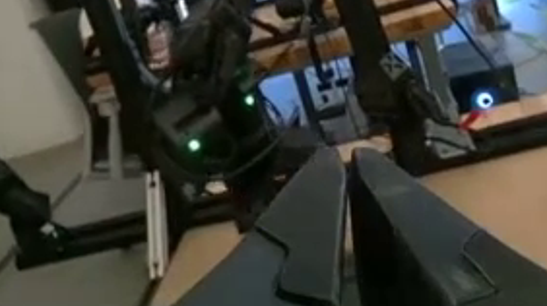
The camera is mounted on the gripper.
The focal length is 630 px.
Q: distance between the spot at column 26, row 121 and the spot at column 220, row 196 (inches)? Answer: ~143.2 inches.
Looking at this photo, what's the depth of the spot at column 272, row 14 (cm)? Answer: ~209.4 centimeters.
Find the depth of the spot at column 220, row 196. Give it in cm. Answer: ~102.9 centimeters.
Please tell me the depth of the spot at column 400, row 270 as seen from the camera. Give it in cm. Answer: ~7.9 centimeters.
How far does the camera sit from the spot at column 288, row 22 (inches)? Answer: ~78.6 inches.
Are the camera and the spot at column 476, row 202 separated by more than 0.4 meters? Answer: Yep.
